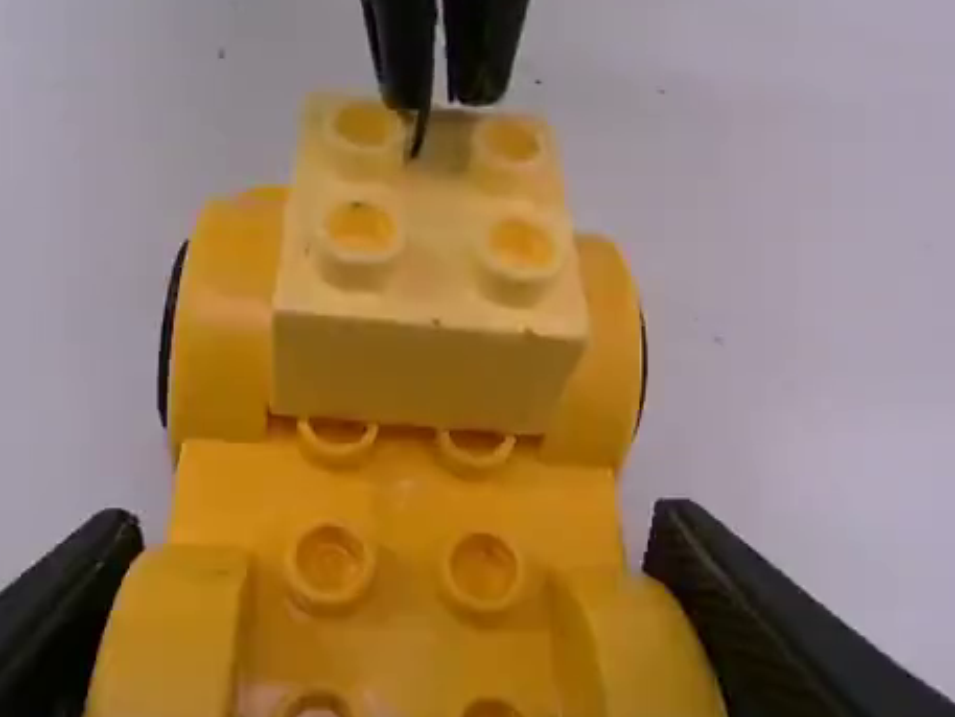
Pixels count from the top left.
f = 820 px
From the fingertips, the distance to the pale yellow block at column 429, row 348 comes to 2.7 cm.
